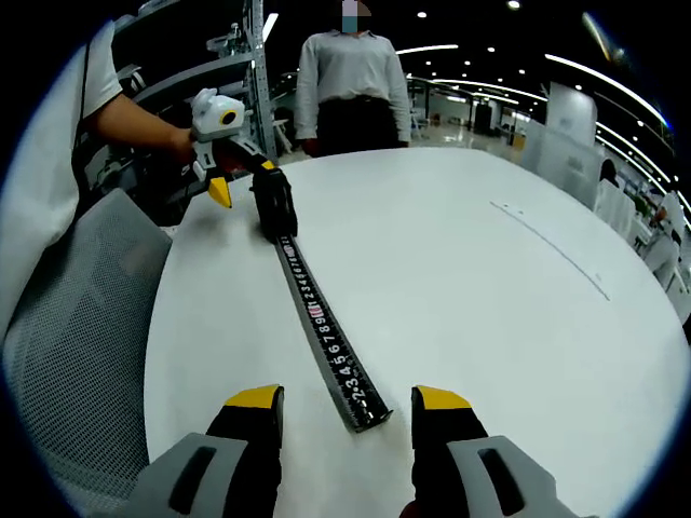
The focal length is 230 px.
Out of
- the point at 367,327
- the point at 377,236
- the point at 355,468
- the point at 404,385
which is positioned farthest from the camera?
the point at 377,236

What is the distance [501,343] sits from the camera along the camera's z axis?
0.517ft

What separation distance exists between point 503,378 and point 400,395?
86mm

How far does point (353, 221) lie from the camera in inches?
12.99

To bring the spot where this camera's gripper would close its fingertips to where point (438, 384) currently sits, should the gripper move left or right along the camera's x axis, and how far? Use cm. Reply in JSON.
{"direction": "right", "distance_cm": 6.0}

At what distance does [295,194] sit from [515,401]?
1.541 feet

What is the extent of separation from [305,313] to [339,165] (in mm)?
491

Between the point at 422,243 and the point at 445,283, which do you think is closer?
the point at 445,283

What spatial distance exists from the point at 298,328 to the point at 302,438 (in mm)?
94

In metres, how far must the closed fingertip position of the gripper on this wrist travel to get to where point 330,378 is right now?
0.037

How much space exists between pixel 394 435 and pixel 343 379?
2.10 inches

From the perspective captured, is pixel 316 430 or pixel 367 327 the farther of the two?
pixel 367 327

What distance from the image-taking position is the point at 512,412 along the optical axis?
0.114m

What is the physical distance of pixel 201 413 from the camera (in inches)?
4.92

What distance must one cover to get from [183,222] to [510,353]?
24.11 inches

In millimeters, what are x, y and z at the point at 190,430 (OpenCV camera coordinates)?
(-124, 124, 113)

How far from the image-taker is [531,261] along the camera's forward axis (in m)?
0.224

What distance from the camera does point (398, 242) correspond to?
279mm

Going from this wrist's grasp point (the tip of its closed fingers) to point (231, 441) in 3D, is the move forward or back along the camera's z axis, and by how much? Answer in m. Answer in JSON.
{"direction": "back", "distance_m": 0.071}

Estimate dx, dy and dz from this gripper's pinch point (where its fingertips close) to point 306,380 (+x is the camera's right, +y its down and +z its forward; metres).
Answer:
(-0.036, 0.017, 0.026)

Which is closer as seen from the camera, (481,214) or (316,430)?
(316,430)

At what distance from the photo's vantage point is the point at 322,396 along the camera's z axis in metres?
0.142

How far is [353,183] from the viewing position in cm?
44.9

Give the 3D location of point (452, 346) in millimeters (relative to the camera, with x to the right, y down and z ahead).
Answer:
(82, 60, 162)

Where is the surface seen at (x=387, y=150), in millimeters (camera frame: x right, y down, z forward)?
(124, -400, 674)

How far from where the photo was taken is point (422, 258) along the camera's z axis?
25.1 centimetres

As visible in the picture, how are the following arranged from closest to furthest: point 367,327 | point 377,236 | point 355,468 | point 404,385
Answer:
1. point 355,468
2. point 404,385
3. point 367,327
4. point 377,236
